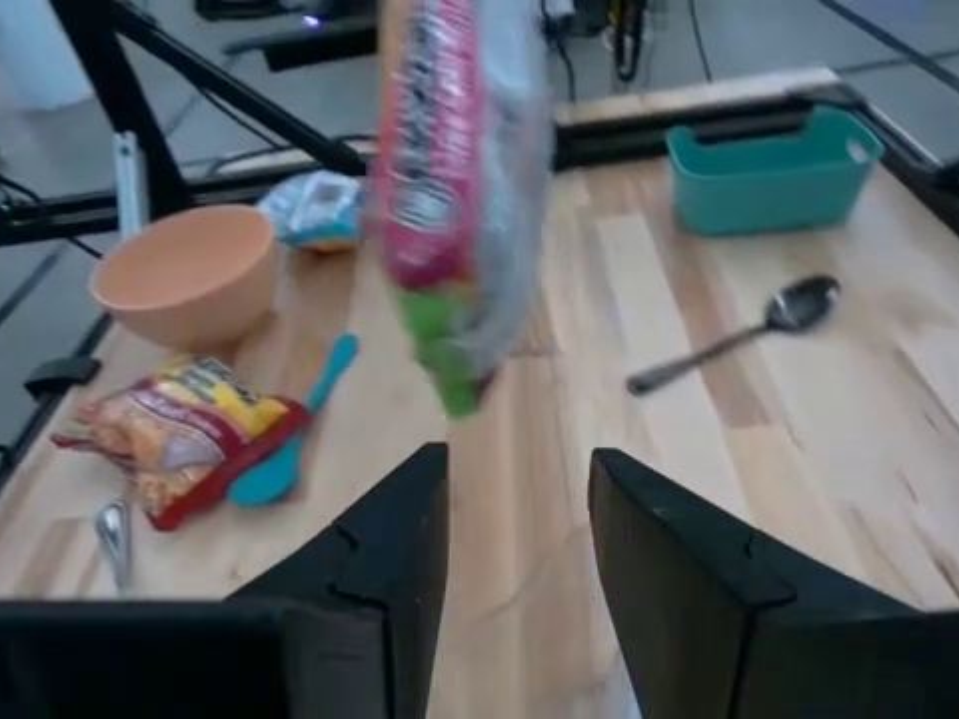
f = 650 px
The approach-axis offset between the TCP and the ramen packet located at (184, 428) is 27.2 centimetres.
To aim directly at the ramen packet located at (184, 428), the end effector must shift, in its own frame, down.
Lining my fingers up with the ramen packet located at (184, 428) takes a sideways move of 18.6 centimetres to the left.
